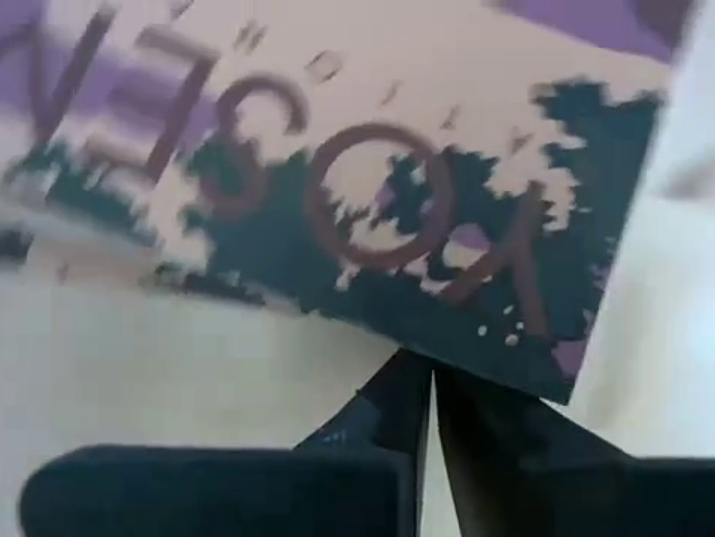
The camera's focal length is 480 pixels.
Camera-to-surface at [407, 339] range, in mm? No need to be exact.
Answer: 73 mm
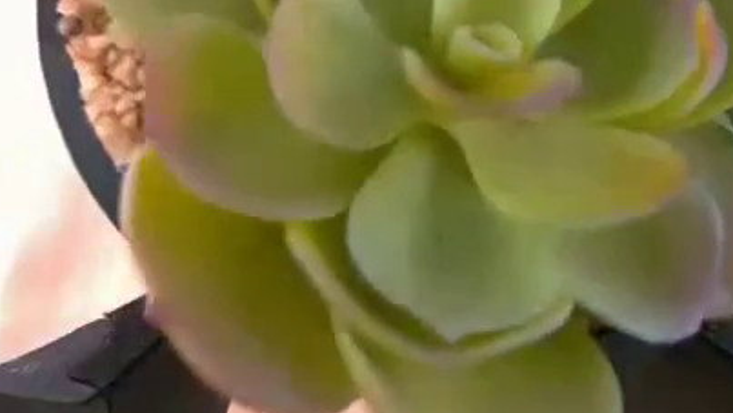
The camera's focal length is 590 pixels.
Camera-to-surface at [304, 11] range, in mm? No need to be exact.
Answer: 58 mm
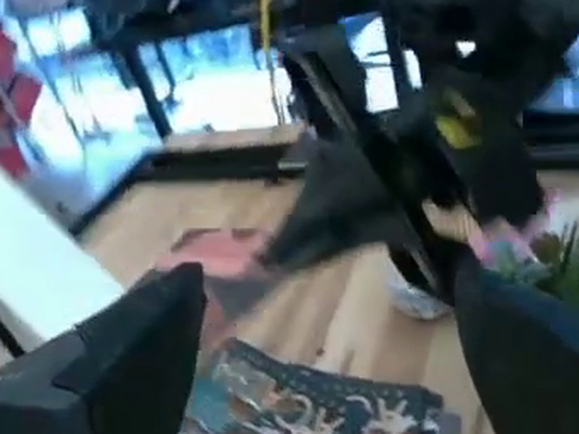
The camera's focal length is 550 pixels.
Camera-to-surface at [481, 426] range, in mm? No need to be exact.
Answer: 419 mm
